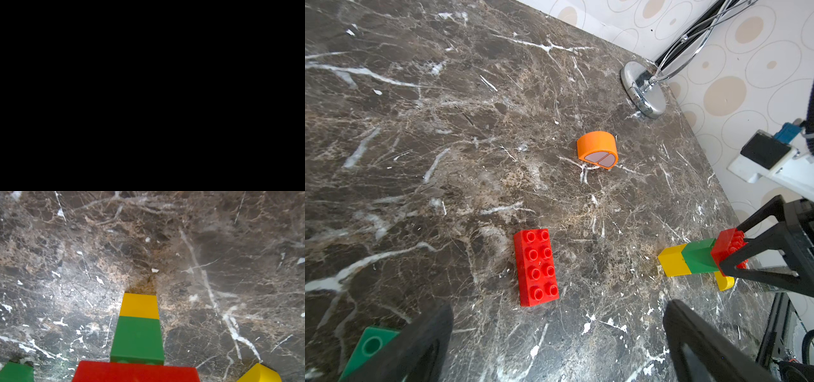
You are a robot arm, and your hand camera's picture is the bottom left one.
Q: what depth is point column 290, row 224 at
Give it in mm. Reply in plain English.
A: 146 mm from the camera.
Q: Please report the distance between the lens and the yellow brick @ column 139, row 306. Give it in mm. Reply in plain English.
A: 139 mm from the camera.
Q: Estimate the distance that separates point column 96, row 197 and point column 144, row 268. Give it in mm. Reply in plain English.
A: Around 65 mm.
Q: is point column 160, row 350 more distant from the lens than point column 196, row 199
A: no
